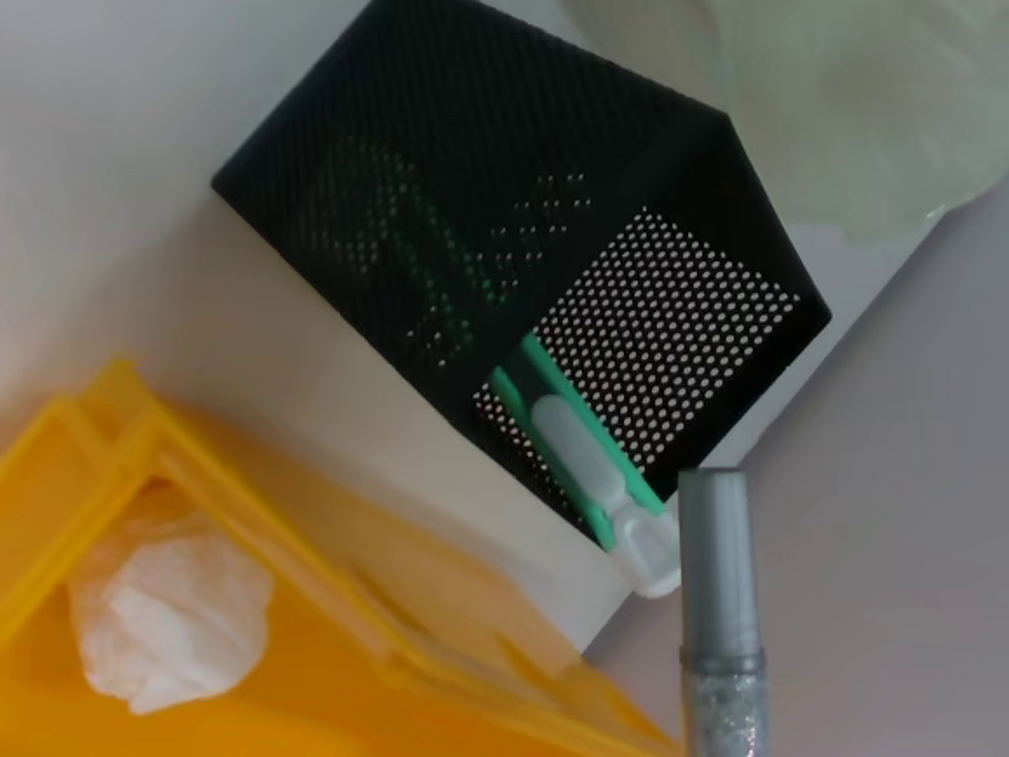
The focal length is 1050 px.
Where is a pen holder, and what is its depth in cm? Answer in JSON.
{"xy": [467, 271], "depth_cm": 19.3}
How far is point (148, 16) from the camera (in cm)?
23.0
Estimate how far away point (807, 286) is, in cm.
22.4
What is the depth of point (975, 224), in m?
0.439
